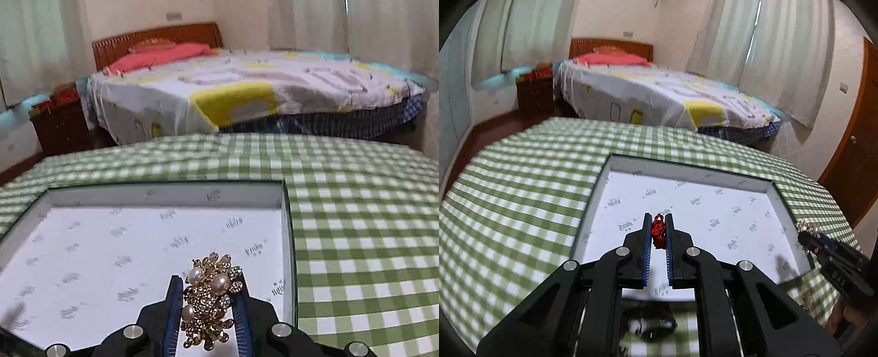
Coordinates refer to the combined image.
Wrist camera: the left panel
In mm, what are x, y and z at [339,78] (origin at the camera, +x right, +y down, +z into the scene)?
(477, -415, 885)

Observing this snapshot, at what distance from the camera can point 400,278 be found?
171 mm

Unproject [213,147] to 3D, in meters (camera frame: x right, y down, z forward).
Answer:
(-0.010, -0.054, 0.448)

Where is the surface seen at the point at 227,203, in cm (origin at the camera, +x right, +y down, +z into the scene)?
(0.9, 2.7, 27.6)

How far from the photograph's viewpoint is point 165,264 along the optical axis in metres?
0.215

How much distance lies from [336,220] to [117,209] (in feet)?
0.839

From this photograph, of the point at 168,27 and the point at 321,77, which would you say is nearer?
the point at 321,77

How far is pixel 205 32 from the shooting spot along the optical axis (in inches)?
98.99

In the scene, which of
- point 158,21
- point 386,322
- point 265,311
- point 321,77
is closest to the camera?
point 265,311

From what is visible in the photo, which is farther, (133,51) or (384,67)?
(133,51)

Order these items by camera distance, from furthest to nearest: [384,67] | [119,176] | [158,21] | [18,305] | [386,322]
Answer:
[158,21] → [384,67] → [119,176] → [18,305] → [386,322]

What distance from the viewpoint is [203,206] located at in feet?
0.928

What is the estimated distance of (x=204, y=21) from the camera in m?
2.507

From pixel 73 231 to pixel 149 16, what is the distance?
2636 mm

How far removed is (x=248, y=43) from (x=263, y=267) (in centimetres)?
254.4

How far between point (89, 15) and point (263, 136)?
7.843ft

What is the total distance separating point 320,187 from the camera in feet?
0.987

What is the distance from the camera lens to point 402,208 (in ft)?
0.831

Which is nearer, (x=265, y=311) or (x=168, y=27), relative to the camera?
(x=265, y=311)

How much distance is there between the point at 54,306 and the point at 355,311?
25.9cm

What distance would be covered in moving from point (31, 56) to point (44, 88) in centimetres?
34.3

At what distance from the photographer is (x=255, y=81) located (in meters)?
0.602

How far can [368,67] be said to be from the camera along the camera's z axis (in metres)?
1.181
